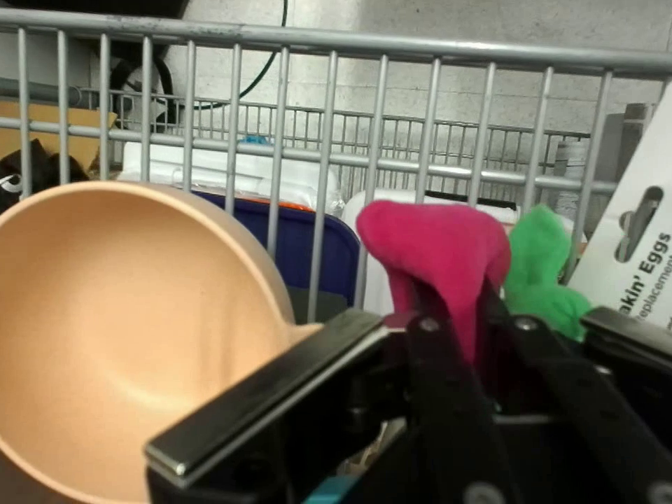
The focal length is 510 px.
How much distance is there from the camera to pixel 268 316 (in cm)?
19.4

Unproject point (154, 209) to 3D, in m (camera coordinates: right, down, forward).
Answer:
(-0.067, -0.016, 0.194)

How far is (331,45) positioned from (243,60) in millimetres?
798

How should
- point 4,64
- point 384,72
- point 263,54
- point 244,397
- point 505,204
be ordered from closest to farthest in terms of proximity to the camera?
point 244,397
point 384,72
point 505,204
point 4,64
point 263,54

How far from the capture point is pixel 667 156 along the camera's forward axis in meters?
0.168

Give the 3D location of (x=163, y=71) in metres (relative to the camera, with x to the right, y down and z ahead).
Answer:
(-0.297, -0.313, 0.905)

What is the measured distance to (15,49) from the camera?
817mm

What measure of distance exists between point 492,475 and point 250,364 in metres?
0.151

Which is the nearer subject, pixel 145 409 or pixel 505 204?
pixel 145 409

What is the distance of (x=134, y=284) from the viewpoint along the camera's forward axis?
22.3 centimetres

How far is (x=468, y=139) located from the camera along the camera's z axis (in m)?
0.784

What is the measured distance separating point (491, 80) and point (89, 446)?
0.210 metres

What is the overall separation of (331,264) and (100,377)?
37.5 centimetres

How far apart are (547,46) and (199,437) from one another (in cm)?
16.8

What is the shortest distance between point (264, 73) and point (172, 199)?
2.683ft

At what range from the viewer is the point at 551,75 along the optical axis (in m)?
0.185

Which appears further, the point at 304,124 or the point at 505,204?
the point at 304,124

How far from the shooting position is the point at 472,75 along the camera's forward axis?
0.846 meters

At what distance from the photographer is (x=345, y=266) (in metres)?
0.582

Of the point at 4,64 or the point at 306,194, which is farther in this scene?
the point at 4,64

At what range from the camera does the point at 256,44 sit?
206 mm

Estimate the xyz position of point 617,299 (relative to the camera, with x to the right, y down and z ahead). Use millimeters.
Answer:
(99, 17, 176)

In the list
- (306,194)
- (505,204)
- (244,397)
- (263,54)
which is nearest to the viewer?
(244,397)
